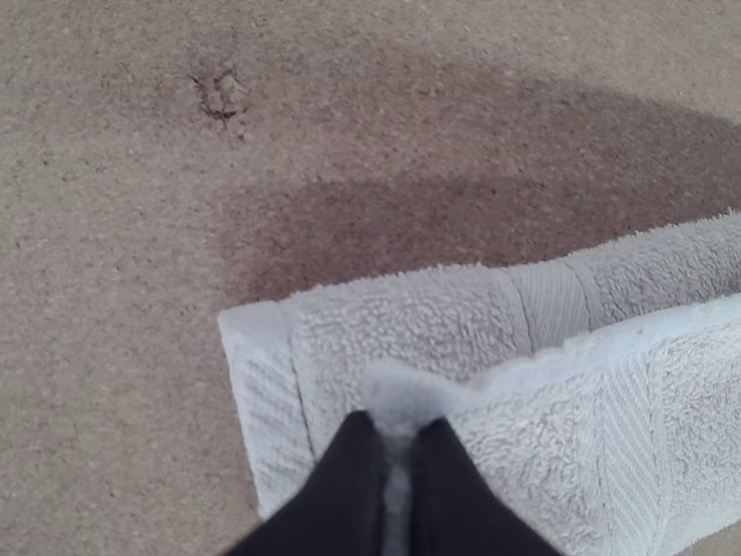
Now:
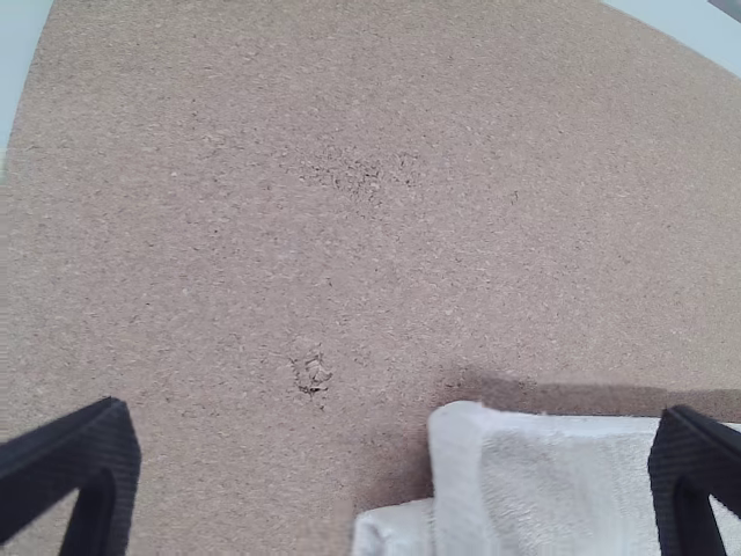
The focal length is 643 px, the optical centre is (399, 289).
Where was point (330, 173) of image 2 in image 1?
out of view
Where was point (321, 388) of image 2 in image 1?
[238, 110]
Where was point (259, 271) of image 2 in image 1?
out of view
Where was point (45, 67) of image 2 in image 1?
out of view
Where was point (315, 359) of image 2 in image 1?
[228, 75]
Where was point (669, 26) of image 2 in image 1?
out of view
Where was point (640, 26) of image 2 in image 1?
out of view
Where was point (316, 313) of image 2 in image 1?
[224, 18]
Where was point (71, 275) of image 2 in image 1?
out of view
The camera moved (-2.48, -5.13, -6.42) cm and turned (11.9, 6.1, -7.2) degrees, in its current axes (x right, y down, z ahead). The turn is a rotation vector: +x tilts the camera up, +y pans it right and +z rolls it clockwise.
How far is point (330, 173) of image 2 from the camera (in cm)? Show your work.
In image 1: out of view, so can't triangulate
Estimated depth: about 21.7 cm
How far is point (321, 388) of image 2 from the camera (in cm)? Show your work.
In image 1: (238, 110)
Lens distortion: too large to triangulate
Estimated depth: about 21.1 cm
